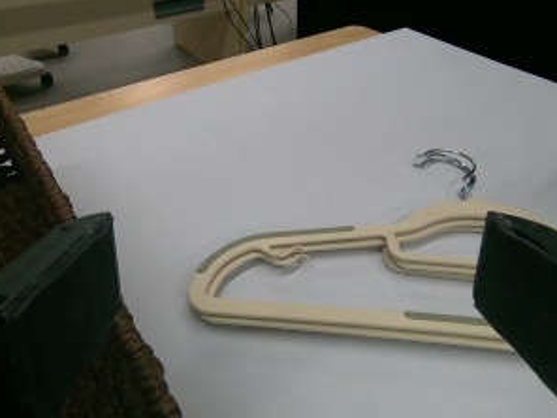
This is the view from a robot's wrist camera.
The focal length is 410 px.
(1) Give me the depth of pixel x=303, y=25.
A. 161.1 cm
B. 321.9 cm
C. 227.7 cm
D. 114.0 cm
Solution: A. 161.1 cm
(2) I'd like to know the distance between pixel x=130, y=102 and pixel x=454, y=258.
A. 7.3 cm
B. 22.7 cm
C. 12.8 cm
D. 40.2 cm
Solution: D. 40.2 cm
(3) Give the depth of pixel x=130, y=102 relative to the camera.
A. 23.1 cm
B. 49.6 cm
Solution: B. 49.6 cm
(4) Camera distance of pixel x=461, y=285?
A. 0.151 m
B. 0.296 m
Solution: B. 0.296 m
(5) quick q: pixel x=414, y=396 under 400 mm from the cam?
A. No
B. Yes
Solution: B. Yes
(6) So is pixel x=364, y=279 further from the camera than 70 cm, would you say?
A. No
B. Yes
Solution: A. No
